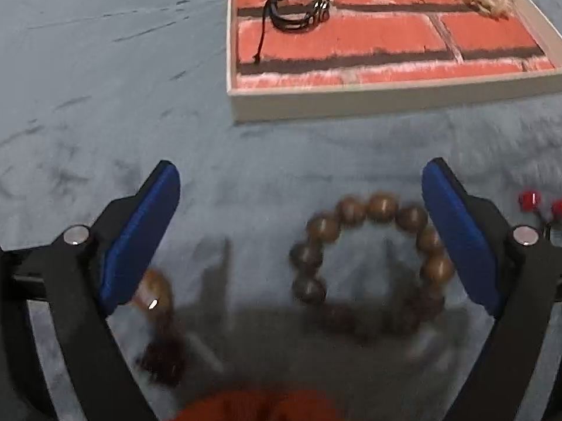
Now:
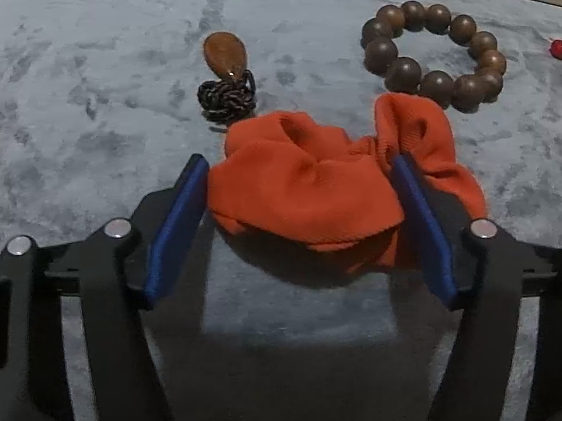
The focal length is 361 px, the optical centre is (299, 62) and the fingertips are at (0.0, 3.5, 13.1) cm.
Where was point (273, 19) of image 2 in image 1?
[190, 236]
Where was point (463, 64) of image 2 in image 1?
[406, 267]
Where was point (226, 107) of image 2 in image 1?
[157, 371]
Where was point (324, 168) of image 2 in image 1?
out of view
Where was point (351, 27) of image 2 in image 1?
[279, 238]
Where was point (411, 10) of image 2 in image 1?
[348, 213]
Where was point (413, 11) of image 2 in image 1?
[350, 214]
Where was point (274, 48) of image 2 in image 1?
[194, 282]
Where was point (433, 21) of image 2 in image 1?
[376, 214]
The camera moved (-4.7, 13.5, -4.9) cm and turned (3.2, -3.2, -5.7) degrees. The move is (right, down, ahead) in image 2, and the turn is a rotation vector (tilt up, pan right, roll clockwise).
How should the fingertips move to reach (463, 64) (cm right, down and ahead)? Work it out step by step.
Match in image 1: (406, 267)
Lens distortion: too large to triangulate
Estimated depth ≈ 21.7 cm
Right of the camera ≈ 10.6 cm
Down from the camera ≈ 0.1 cm
From the fingertips = (right, down, depth) - fingertips = (10.6, 0.1, 21.7) - (0.0, 3.5, 13.1) = (10.6, -3.4, 8.6) cm
Would closing now pinch that exact spot? no
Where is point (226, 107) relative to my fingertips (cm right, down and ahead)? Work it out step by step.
Match in image 1: (157, 371)
Lens distortion: too large to triangulate
Estimated depth ≈ 15.8 cm
Right of the camera = (x - centre x) · depth / focal length = (226 - 299) · 15.8 / 361 = -3.2 cm
Down from the camera = (y - centre y) · depth / focal length = (107 - 62) · 15.8 / 361 = 2.0 cm
From the fingertips = (right, down, depth) - fingertips = (-3.2, 2.0, 15.8) - (0.0, 3.5, 13.1) = (-3.2, -1.5, 2.7) cm
Would closing now pinch that exact spot? no
